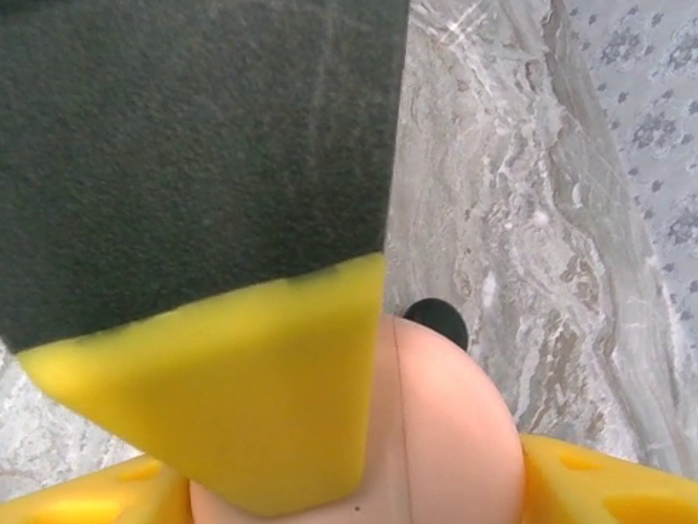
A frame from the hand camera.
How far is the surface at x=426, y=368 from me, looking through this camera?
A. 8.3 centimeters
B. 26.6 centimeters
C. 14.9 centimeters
A.
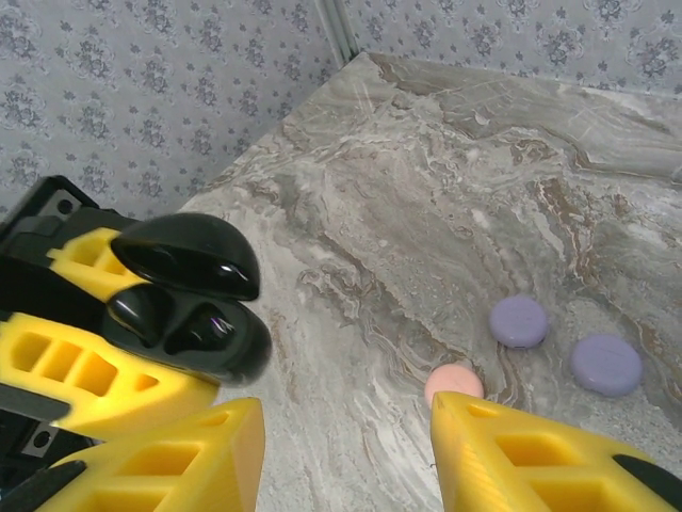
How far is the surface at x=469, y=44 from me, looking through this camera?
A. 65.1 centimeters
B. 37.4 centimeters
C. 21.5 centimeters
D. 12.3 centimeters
A.
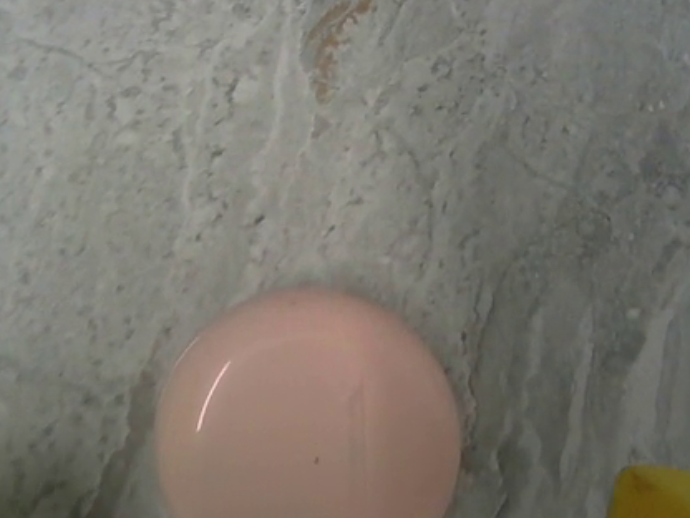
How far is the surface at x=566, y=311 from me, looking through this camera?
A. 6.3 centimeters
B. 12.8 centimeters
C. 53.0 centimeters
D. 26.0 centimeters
B.
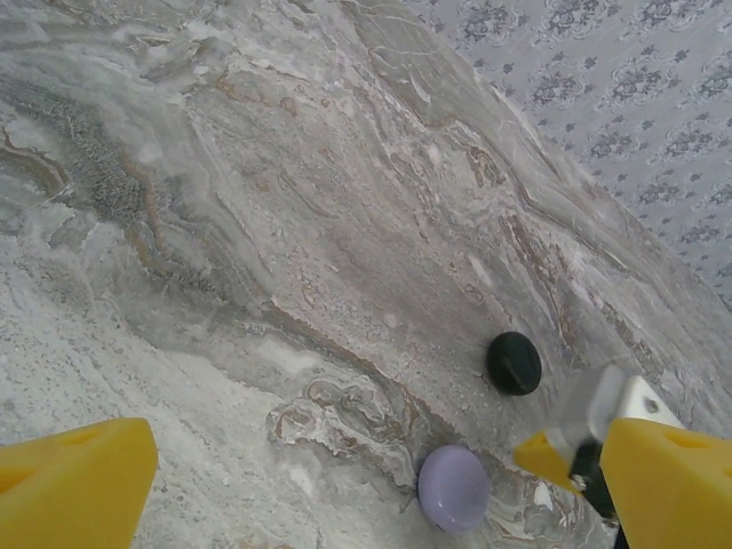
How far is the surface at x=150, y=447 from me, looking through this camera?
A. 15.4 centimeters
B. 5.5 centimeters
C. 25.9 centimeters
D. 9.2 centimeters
D.
